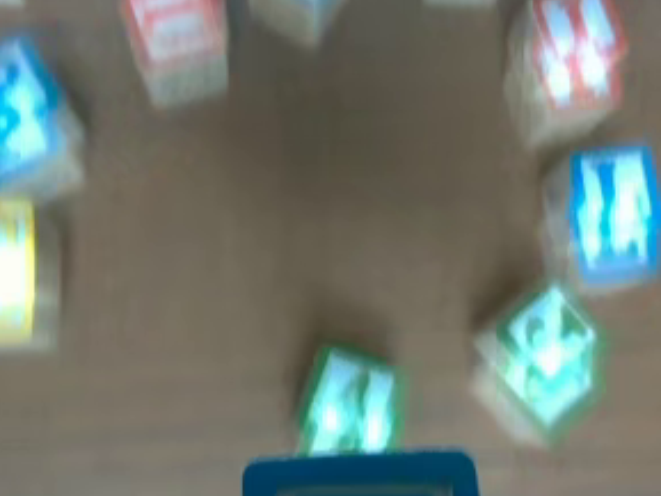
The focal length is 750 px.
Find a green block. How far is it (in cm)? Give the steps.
Location: (353, 394)
Opposite edges: (305, 401), (399, 401)
Apparent size = 399 - 305 = 94 px
True size ~ 3.1 cm
Depth = focal length * true size / apparent size = 750 * 3.1 / 94 = 24.7 cm
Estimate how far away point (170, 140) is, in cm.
27.9
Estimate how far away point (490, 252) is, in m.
0.285
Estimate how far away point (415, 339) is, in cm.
27.7
